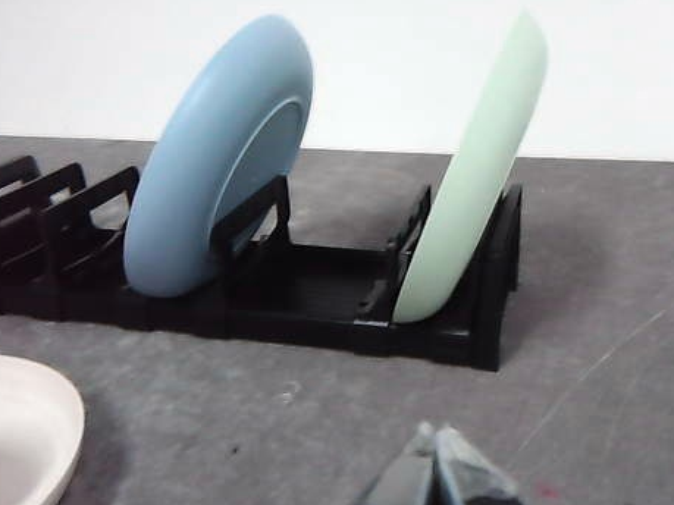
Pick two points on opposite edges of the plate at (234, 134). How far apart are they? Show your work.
Actual span ≈ 18.1 cm
Edge pixels: (133, 288), (300, 37)
Span in pixels = √((300 - 133)² + (288 - 37)²) = 301 px
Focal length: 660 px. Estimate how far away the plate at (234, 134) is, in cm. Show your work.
Distance from the camera = focal length · actual span / span in pixels = 660 · 18.1 / 301 = 39.7 cm
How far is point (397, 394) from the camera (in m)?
0.383
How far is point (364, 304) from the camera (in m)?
0.449
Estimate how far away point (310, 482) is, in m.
0.323
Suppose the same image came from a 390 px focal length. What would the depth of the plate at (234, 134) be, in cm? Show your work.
Distance from the camera = focal length · actual span / span in pixels = 390 · 18.1 / 301 = 23.5 cm
